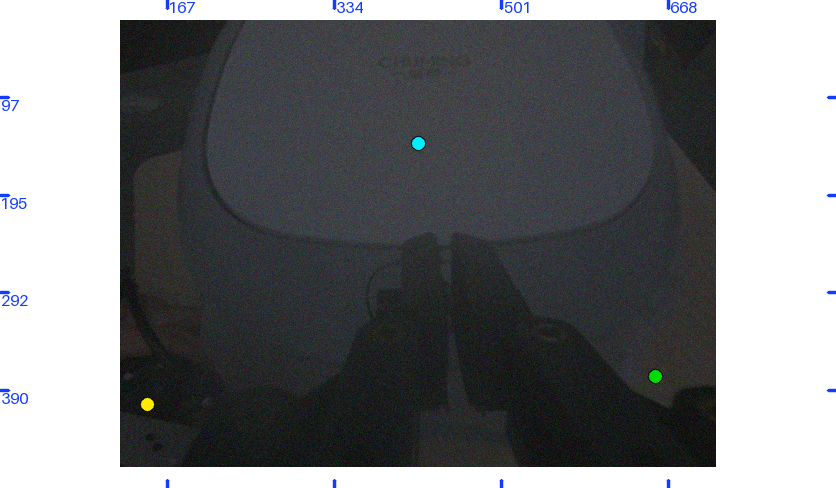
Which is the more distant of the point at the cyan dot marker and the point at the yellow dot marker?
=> Looking at the point at the cyan dot marker and the point at the yellow dot marker, the one further back is the point at the yellow dot marker.
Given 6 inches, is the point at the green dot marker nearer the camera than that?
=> No.
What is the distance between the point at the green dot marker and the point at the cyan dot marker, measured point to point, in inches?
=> In the real scene, the point at the green dot marker and the point at the cyan dot marker are separated by 13.2 inches, point to point.
